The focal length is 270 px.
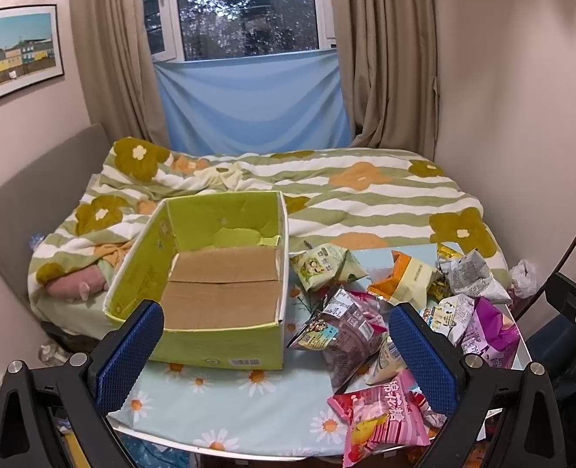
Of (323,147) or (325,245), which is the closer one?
(325,245)

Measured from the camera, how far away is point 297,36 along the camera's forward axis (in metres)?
1.255

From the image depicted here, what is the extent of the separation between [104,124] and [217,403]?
1747 mm

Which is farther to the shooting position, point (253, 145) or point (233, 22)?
point (253, 145)

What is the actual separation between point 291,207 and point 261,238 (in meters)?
0.486

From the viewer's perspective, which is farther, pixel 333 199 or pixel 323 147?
pixel 323 147

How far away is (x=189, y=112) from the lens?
1.494 m

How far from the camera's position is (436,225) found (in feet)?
2.870

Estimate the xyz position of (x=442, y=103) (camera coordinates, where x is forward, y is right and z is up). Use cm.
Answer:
(122.2, 92.0, 75.8)

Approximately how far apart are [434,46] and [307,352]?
1.670 metres

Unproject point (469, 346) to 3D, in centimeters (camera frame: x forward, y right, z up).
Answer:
(27.4, 24.9, -15.4)

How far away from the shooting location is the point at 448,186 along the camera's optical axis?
41.72 inches

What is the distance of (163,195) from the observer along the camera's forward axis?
3.822 ft

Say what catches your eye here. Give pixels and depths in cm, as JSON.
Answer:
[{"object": "green box", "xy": [209, 343], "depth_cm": 29.5}]

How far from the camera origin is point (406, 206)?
985 mm

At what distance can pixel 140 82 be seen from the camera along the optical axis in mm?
1143

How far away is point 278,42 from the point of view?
1.280m

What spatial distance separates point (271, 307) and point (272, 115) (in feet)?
4.686
